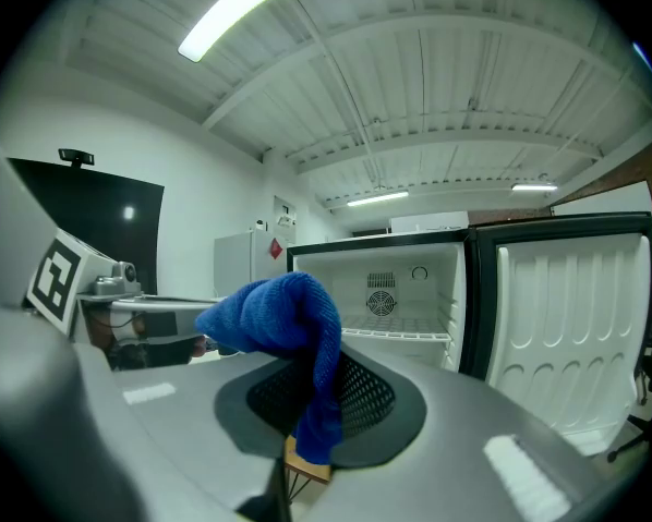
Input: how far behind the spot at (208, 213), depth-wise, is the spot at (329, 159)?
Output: 0.91 metres
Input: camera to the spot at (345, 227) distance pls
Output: 4.22 metres
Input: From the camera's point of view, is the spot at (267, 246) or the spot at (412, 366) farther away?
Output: the spot at (267, 246)
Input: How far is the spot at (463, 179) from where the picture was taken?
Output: 2.55 metres
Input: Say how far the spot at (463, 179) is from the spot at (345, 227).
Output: 2.94 metres
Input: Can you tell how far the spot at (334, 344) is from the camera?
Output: 0.08 metres
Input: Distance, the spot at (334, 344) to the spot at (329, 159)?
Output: 2.78 metres
